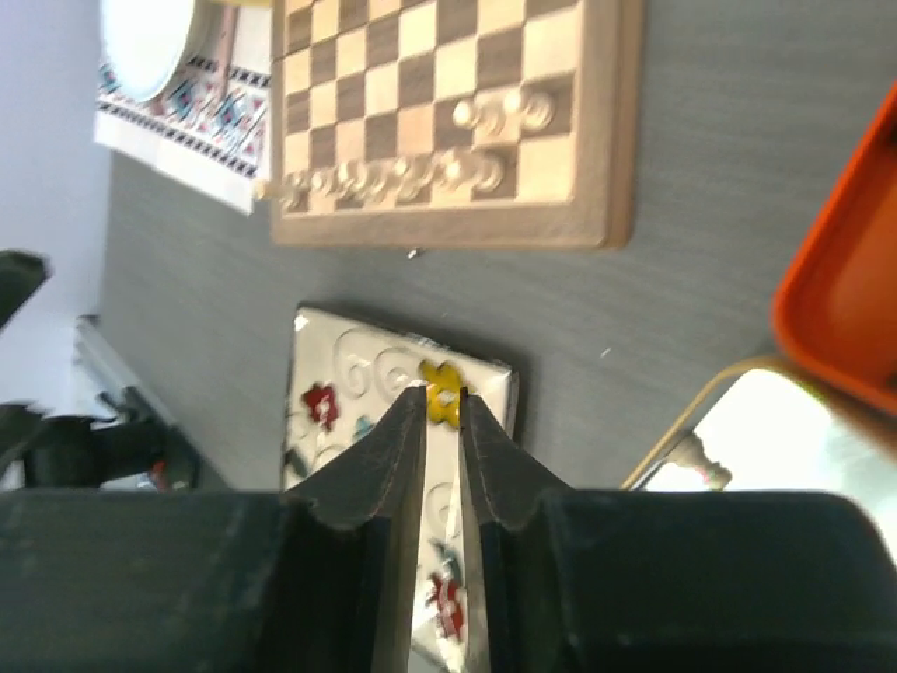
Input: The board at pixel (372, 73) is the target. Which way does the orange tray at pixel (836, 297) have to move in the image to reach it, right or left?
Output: Left.
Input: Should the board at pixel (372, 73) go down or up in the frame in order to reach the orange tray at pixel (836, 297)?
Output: Down.
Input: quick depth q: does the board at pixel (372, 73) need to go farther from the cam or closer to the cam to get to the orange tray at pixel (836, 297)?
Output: Closer.
